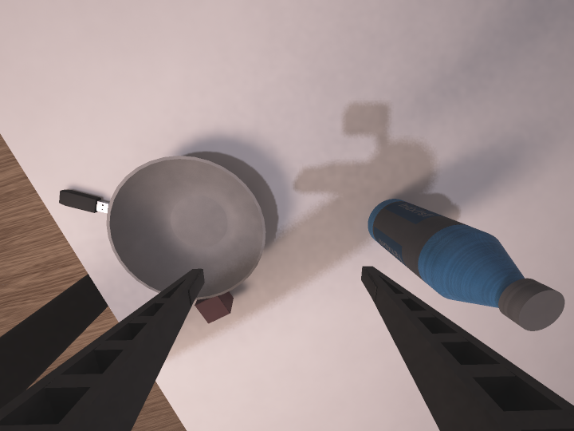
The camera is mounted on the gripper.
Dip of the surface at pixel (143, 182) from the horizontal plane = 57 degrees
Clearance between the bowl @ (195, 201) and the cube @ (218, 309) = 1 centimetre
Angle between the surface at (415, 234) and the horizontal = 90 degrees
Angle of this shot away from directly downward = 17 degrees
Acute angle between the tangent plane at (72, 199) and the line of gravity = 90 degrees
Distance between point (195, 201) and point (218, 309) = 14 centimetres
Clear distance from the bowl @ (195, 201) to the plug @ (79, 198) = 4 centimetres
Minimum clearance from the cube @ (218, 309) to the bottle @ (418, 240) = 21 centimetres
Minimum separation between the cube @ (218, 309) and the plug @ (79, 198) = 15 centimetres
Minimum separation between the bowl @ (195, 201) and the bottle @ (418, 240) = 14 centimetres
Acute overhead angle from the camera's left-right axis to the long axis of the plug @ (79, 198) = 18 degrees
